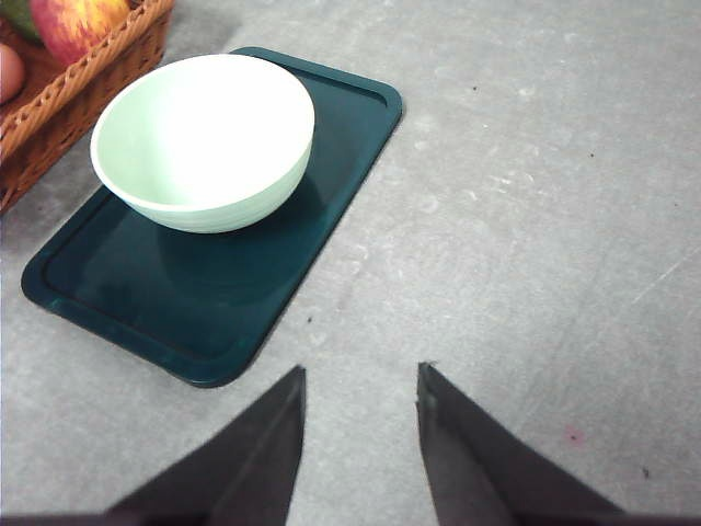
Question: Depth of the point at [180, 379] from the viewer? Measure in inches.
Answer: 11.0

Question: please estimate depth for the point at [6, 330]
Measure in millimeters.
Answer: 301

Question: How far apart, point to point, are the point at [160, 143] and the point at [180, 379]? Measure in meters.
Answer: 0.162

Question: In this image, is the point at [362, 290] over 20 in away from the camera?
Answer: no

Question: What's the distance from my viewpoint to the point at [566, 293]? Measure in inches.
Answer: 12.0

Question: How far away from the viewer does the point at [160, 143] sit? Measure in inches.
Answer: 13.3

